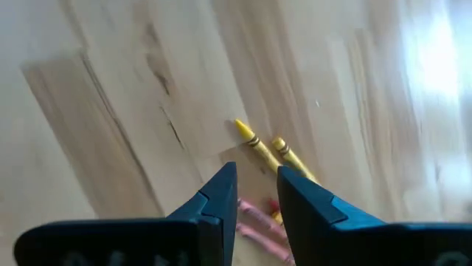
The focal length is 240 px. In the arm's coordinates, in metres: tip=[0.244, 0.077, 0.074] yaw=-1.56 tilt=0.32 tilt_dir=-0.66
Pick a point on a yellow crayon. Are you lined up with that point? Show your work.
Yellow crayon: pixel (289, 155)
Going straight down, the gripper lands at: (232, 144)
Error right in the image ≈ 0.049 m
Error up in the image ≈ -0.011 m
Image right, in the arm's axes = (cos(yaw), sin(yaw)) = (cos(-1.56), sin(-1.56)) = (0.011, -1.000)
Image up, in the arm's axes = (-sin(yaw), cos(yaw)) = (1.000, 0.011)
Move = error right × image right + error up × image up = 0.049 × (0.011, -1.000) + (-0.011) × (1.000, 0.011) = (-0.010, -0.049) m
Target = tip + move = (0.244, 0.077) + (-0.010, -0.049) = (0.234, 0.028) m
Length of the move = √((-0.010)² + (-0.049)²) = 0.050 m
Lined up (within 0.02 m)? 0.050 ≥ 0.02, so no
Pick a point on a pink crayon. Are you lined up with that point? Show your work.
Pink crayon: pixel (274, 248)
Going straight down, the gripper lands at: (232, 144)
Error right in the image ≈ 0.037 m
Error up in the image ≈ -0.093 m
Image right, in the arm's axes = (cos(yaw), sin(yaw)) = (cos(-1.56), sin(-1.56)) = (0.011, -1.000)
Image up, in the arm's axes = (-sin(yaw), cos(yaw)) = (1.000, 0.011)
Move = error right × image right + error up × image up = 0.037 × (0.011, -1.000) + (-0.093) × (1.000, 0.011) = (-0.093, -0.038) m
Target = tip + move = (0.244, 0.077) + (-0.093, -0.038) = (0.151, 0.039) m
Length of the move = √((-0.093)² + (-0.038)²) = 0.100 m
Lined up (within 0.02 m)? 0.100 ≥ 0.02, so no
